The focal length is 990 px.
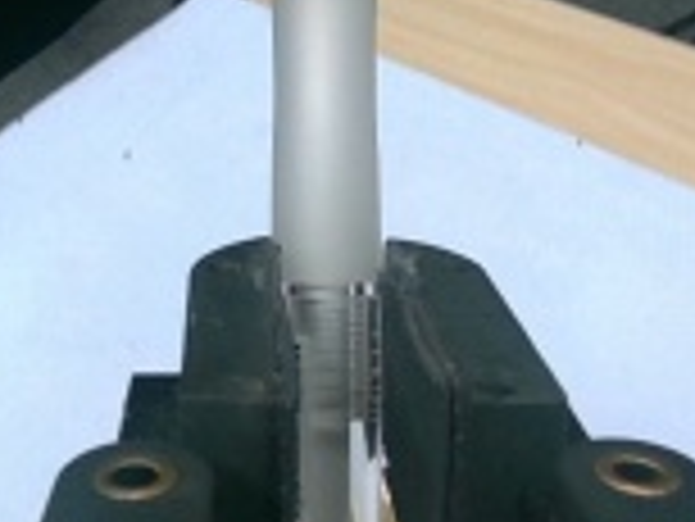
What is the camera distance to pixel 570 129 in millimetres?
409

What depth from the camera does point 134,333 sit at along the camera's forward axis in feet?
1.091

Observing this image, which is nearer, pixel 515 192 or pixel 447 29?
pixel 515 192

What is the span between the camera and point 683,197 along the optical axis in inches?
13.86

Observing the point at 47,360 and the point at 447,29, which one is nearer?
the point at 47,360

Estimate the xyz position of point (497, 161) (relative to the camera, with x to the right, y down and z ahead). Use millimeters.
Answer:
(54, -37, 373)

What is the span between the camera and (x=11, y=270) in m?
0.357

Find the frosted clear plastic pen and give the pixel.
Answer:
(324, 65)

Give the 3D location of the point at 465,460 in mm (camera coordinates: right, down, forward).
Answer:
(9, 15, 75)

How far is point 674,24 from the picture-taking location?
1422mm

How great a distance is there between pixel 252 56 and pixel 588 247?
174mm

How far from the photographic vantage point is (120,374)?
1.055 feet

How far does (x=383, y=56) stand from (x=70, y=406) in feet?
0.734

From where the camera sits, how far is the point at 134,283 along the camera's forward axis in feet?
1.140

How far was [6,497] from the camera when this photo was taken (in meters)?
0.294

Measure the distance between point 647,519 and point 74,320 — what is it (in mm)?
296
